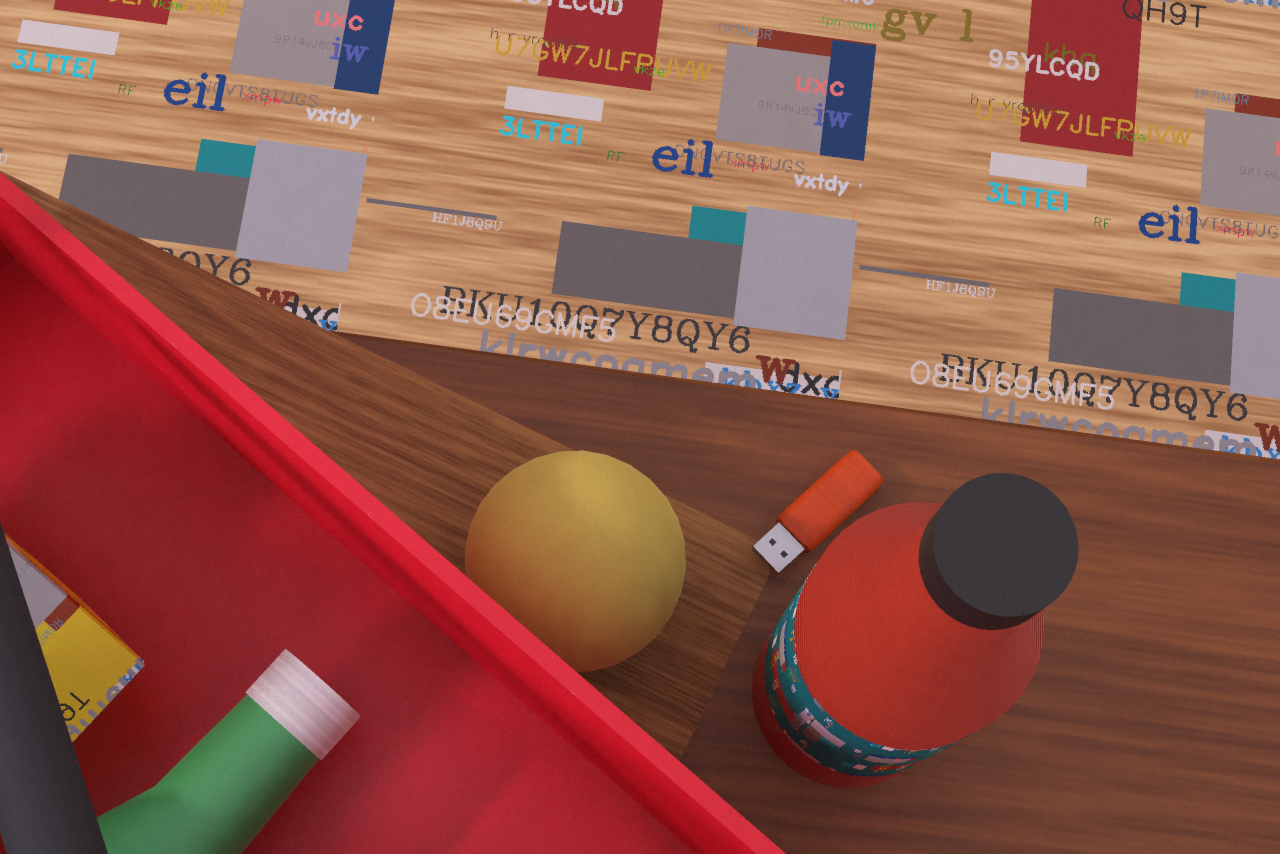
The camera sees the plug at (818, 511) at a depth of 25.2 inches.
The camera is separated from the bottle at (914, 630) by 17.8 inches.
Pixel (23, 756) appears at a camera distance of 18.5 inches.
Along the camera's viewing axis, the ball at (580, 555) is 22.6 inches out.
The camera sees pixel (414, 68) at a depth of 53.2 inches.
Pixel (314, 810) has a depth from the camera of 24.2 inches.
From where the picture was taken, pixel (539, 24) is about 53.7 inches away.
